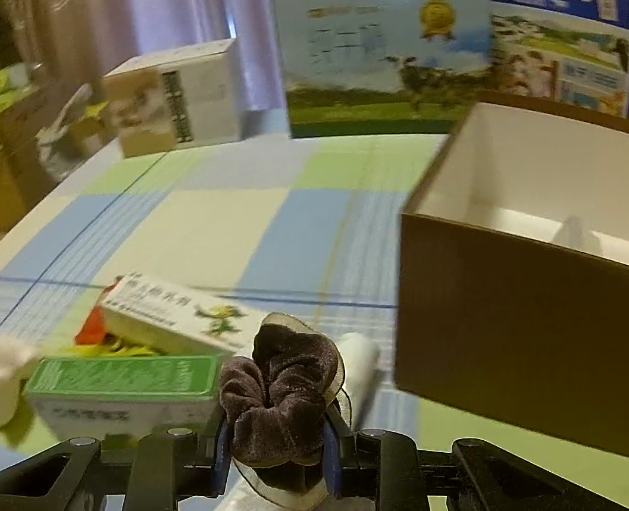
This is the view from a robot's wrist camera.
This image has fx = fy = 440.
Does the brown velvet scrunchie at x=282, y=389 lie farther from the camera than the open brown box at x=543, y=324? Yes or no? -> No.
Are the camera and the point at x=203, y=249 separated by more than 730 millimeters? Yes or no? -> No.
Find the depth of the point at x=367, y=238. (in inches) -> 15.4 inches.
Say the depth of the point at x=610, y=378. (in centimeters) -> 17.6 centimeters.
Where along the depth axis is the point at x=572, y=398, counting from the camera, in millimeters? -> 195 millimeters.
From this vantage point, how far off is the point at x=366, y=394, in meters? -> 0.257 meters.
